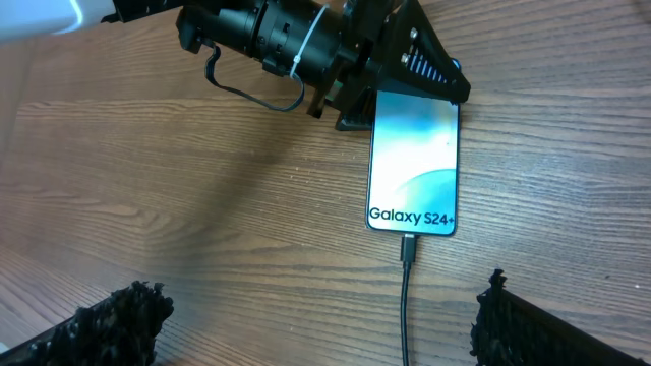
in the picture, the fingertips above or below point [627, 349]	above
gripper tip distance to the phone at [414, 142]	22.4 centimetres
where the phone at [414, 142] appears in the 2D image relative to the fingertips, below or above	above
